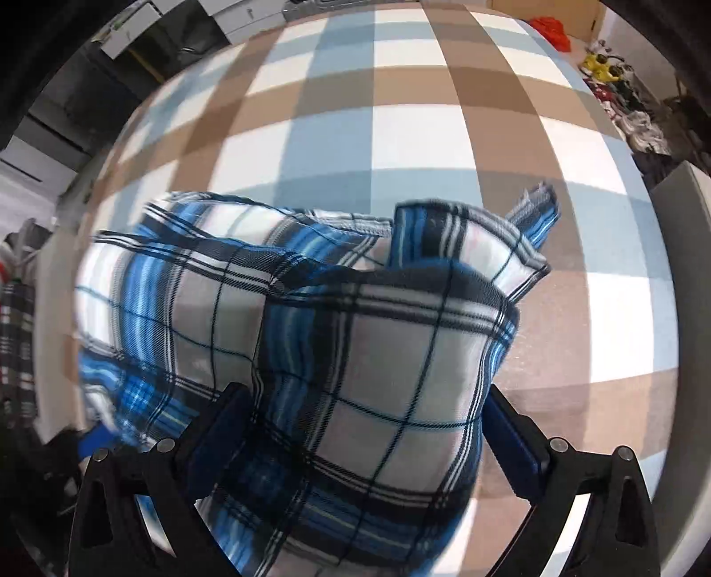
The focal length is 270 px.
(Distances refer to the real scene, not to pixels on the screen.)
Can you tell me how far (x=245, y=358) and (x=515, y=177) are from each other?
0.172 meters

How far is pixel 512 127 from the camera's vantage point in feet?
0.451

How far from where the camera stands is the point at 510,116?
13.9cm

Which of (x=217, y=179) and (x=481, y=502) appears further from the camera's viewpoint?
(x=217, y=179)

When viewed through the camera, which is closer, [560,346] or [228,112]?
[560,346]

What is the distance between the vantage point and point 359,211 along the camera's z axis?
14.2 centimetres

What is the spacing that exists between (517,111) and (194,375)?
266 mm

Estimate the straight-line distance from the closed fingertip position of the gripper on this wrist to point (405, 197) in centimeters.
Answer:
9.8

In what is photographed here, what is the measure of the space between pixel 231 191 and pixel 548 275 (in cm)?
20.4

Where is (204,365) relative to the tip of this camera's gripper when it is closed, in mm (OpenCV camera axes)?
(-76, -9, -17)

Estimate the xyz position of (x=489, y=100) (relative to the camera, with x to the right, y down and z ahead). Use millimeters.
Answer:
(93, -151, 144)

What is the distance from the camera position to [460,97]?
0.486 feet

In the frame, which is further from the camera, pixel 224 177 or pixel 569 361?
pixel 224 177

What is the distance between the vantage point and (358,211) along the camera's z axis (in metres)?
0.142

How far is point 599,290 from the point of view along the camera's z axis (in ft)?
0.375

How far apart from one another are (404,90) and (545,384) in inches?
8.46

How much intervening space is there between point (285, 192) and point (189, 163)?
0.125 metres

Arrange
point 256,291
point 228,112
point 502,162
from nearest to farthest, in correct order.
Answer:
point 256,291, point 502,162, point 228,112

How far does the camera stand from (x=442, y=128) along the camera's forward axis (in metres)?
0.145

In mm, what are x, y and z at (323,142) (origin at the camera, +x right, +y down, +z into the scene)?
(-26, -108, 157)

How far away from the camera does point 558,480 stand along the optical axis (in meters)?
0.047

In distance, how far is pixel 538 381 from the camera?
115 millimetres

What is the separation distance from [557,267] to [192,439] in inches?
7.03

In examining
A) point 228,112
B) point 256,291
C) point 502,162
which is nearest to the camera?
point 256,291

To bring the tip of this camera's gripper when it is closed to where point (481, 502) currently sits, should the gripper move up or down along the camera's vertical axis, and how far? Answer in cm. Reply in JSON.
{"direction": "down", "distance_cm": 7.0}

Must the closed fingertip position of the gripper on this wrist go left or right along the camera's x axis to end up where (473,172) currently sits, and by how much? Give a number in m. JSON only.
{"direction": "right", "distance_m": 0.063}

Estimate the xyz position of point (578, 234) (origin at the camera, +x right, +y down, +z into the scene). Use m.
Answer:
(0.126, -0.042, 0.120)
